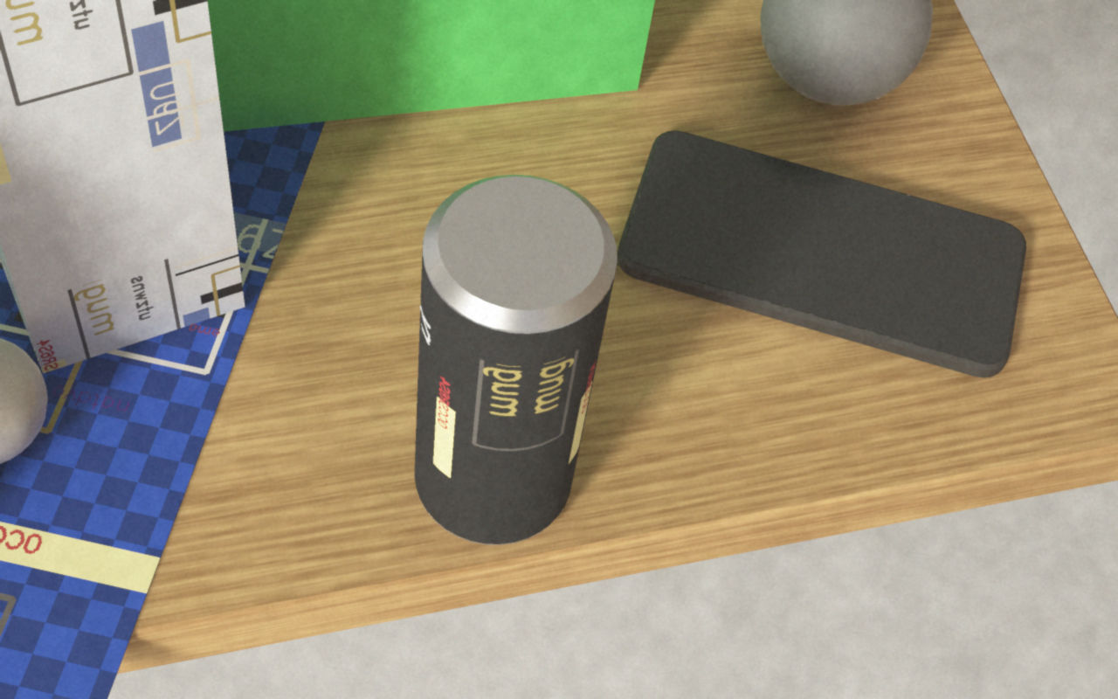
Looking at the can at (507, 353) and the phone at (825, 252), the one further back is the phone.
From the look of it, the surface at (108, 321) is 21.5 inches from the camera.
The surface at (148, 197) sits 19.9 inches from the camera.
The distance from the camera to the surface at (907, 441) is 22.5 inches.
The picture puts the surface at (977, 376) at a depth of 23.1 inches.
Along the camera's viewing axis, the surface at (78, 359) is 21.9 inches out.
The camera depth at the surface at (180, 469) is 21.2 inches.
